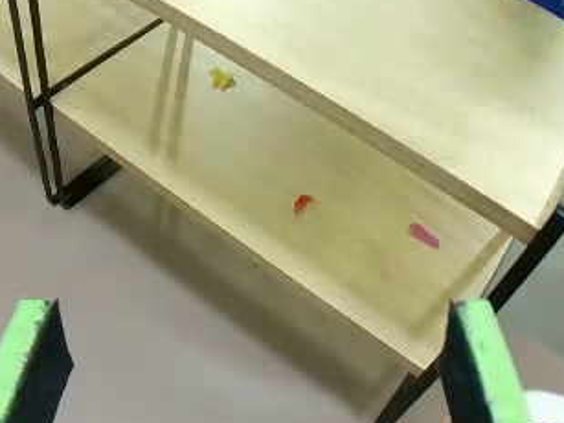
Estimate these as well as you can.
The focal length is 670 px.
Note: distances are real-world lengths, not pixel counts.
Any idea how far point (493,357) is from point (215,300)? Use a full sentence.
As the crow flies, point (493,357) to point (215,300) is 55.2 cm.
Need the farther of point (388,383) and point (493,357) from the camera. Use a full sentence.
Checking point (388,383) against point (493,357), the farther from the camera turns out to be point (388,383).
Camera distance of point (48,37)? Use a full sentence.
From where the picture was taken, point (48,37) is about 61.2 cm away.
